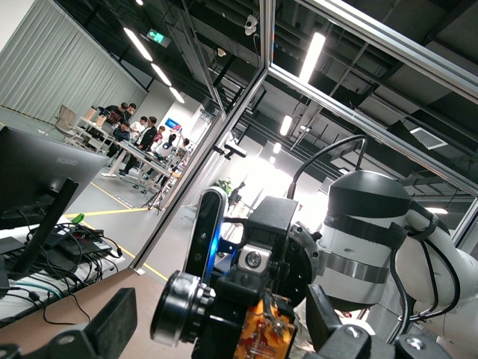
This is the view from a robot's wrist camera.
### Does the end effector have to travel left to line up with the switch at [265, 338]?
no

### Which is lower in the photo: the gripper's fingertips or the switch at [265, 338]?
the switch at [265, 338]

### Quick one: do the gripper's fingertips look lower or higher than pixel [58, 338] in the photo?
higher

